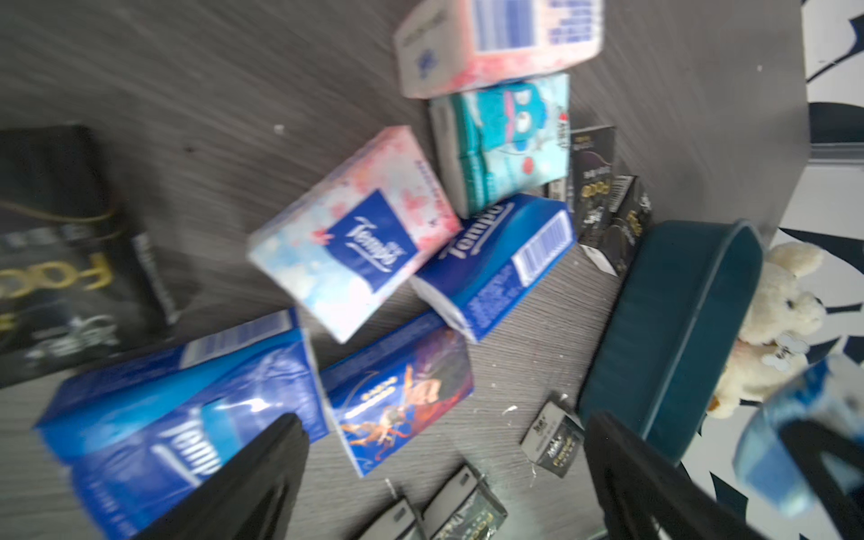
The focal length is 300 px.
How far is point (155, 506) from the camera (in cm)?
10.3
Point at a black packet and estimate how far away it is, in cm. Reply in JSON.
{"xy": [85, 299], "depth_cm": 8.6}
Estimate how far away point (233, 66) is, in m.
0.107
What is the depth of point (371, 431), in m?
0.143
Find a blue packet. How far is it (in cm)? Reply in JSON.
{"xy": [493, 263], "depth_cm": 13.3}
